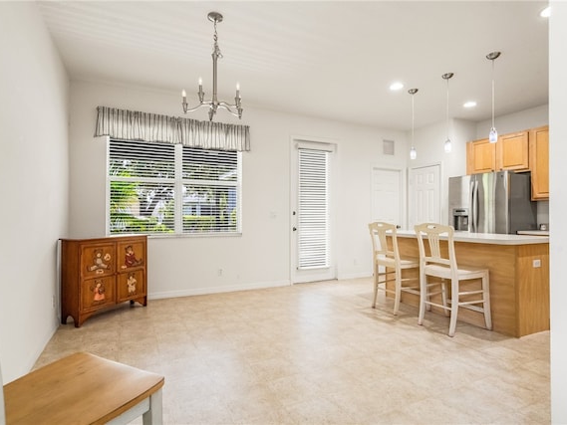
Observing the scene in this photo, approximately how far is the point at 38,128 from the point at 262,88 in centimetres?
262

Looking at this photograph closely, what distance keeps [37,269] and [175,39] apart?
7.71 feet

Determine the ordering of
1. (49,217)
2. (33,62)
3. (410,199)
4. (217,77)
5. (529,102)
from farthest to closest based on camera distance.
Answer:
(410,199)
(529,102)
(217,77)
(49,217)
(33,62)

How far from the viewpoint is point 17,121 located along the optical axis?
2057 millimetres

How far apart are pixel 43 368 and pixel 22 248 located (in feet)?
4.73

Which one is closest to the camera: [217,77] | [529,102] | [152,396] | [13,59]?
[152,396]

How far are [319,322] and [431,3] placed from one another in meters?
3.00

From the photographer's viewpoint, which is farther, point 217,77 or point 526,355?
point 217,77

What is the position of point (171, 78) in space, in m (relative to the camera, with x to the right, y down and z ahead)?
(-1.35, -1.63, 3.95)

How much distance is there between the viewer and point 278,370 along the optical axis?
2.32 m

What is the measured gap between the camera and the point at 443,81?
13.7ft

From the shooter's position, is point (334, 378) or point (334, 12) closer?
point (334, 378)

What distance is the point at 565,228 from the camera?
1490mm

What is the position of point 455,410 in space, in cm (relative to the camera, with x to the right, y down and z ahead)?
(96, 110, 186)

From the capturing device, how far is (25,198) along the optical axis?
2227 mm

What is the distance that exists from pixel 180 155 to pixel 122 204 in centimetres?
100

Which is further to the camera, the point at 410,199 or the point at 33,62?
the point at 410,199

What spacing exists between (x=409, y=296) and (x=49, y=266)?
156 inches

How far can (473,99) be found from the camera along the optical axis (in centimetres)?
483

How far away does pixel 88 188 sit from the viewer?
395 centimetres

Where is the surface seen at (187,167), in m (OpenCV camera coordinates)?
(-1.33, -0.62, 4.54)

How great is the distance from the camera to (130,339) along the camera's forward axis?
290cm

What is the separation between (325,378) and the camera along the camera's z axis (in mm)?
2215
